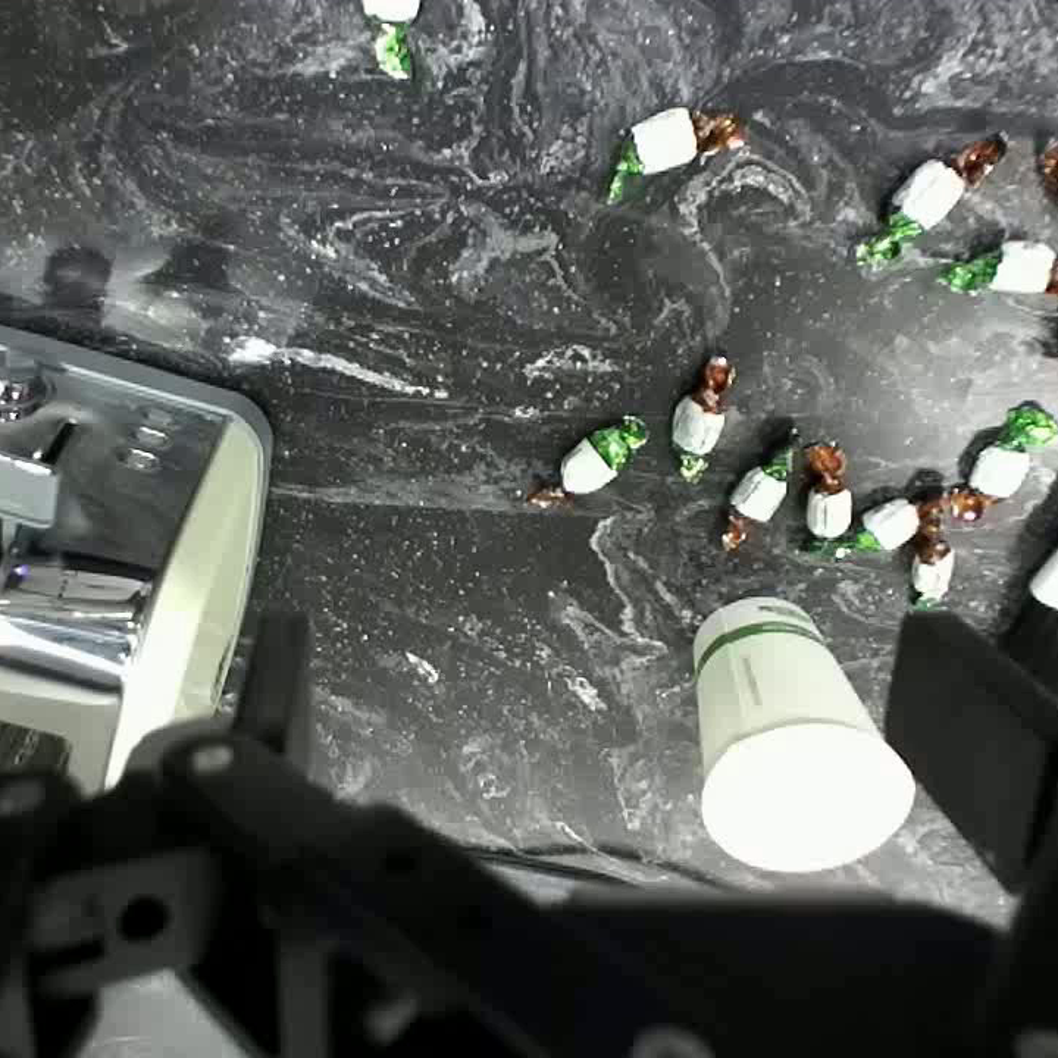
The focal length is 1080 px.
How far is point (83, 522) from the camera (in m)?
0.406
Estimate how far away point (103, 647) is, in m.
0.384
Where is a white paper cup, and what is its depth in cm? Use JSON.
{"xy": [767, 706], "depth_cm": 46.5}
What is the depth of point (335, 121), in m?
0.432
